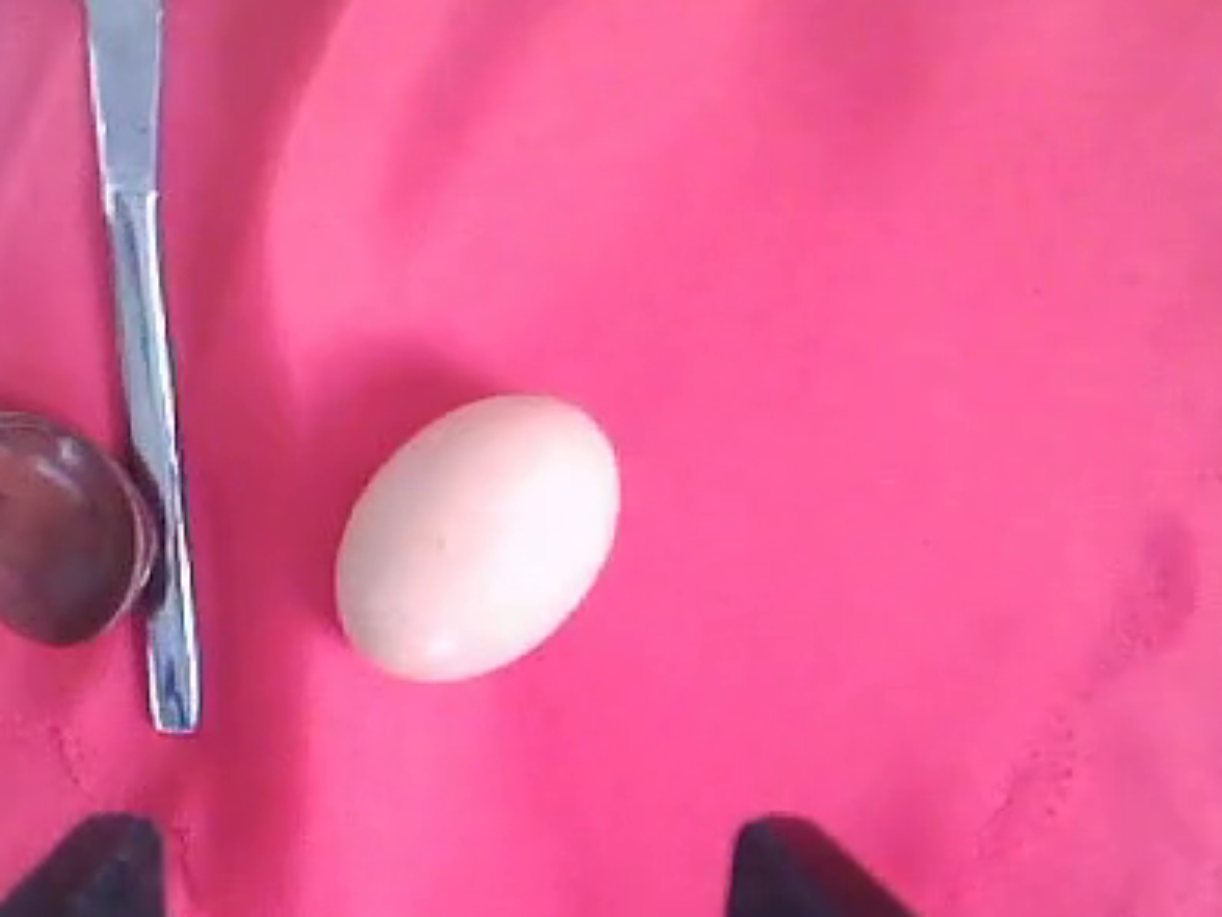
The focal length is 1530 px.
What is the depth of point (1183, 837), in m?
0.268
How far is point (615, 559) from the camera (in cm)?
28.6
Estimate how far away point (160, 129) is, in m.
0.300
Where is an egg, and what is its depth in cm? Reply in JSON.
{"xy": [478, 544], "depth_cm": 25.5}
